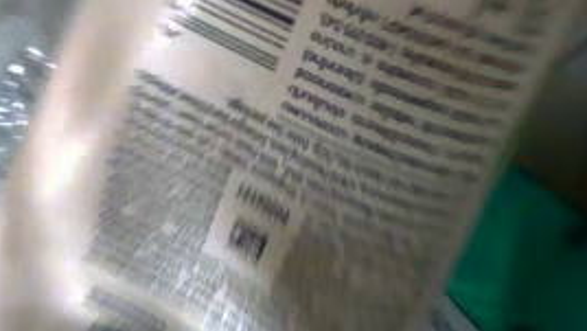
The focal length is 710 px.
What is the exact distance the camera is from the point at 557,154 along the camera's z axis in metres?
0.100

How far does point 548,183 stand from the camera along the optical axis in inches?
3.97

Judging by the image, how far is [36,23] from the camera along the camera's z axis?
11.5 centimetres

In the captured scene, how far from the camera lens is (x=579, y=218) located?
10.1cm

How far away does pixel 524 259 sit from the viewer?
0.103m

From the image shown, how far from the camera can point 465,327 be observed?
0.106m
